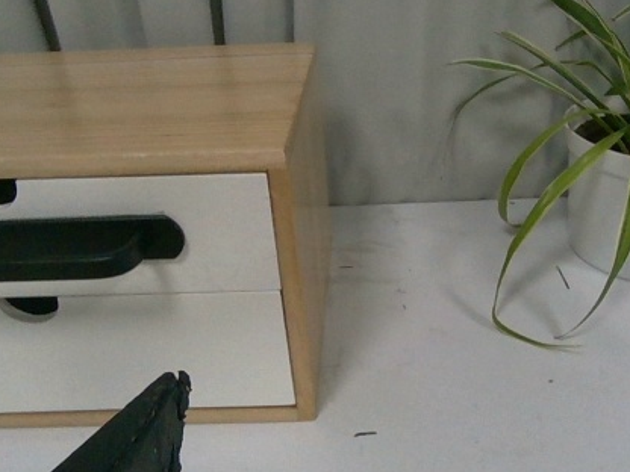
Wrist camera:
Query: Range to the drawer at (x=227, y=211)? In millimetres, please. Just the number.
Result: 346
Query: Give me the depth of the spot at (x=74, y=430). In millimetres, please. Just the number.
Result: 451
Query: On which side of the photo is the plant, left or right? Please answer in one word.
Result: Right
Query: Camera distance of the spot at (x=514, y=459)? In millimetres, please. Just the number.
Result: 395
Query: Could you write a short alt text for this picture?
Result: A small wooden cabinet with white front panels stands on a white surface near a potted plant.
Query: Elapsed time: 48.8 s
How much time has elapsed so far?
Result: The elapsed time is 48.8 seconds.
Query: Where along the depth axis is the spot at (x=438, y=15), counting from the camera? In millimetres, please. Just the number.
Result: 587
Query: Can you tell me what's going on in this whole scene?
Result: A light wood cabinet with two white front panels sits on a pale, slightly marked surface, with a grey curtain-like backdrop behind it. A leafy plant in a white pot stands off to the side, its long striped leaves drooping down. Dark parts poke into the view at the left and bottom edges.
